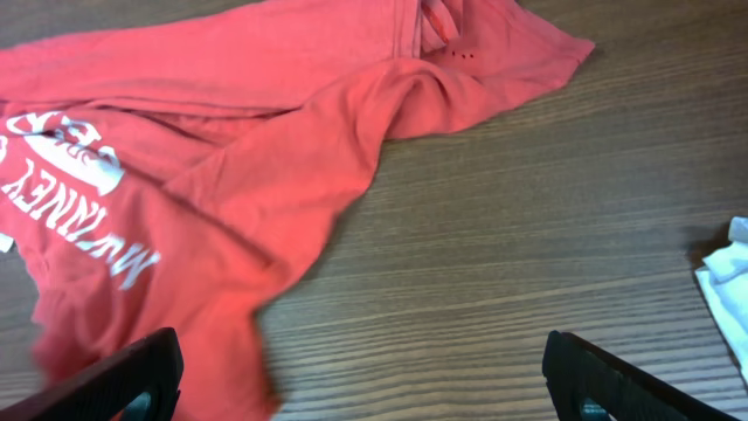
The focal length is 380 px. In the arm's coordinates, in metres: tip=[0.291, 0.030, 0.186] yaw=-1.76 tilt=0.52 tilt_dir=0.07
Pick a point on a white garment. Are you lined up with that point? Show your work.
White garment: pixel (722, 275)
Spot straight below the gripper: (409, 273)
Gap right in the image: about 0.204 m
Gap up in the image: about 0.004 m
Image right, in the arm's axes = (cos(yaw), sin(yaw)) = (cos(-1.76), sin(-1.76)) = (-0.188, -0.982)
Image up, in the arm's axes = (-sin(yaw), cos(yaw)) = (0.982, -0.188)
Move = gap right * image right + gap up * image up = 0.204 * (-0.188, -0.982) + 0.004 * (0.982, -0.188) = (-0.034, -0.201) m
Goal = tip + move = (0.291, 0.030) + (-0.034, -0.201) = (0.257, -0.171) m
Length of the move = sqrt((-0.034)^2 + (-0.201)^2) = 0.204 m
Lined up (within 0.02 m)? 0.204 >= 0.02, so no
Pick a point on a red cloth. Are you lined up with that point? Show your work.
Red cloth: pixel (195, 129)
Spot straight below the gripper: (409, 273)
Gap right in the image: about -0.185 m
Gap up in the image: about 0.120 m
Image right, in the arm's axes = (cos(yaw), sin(yaw)) = (cos(-1.76), sin(-1.76)) = (-0.188, -0.982)
Image up, in the arm's axes = (-sin(yaw), cos(yaw)) = (0.982, -0.188)
Move = gap right * image right + gap up * image up = -0.185 * (-0.188, -0.982) + 0.120 * (0.982, -0.188) = (0.153, 0.159) m
Goal = tip + move = (0.291, 0.030) + (0.153, 0.159) = (0.444, 0.189) m
Length of the move = sqrt(0.153^2 + 0.159^2) = 0.221 m
Lined up (within 0.02 m)? 0.221 >= 0.02, so no
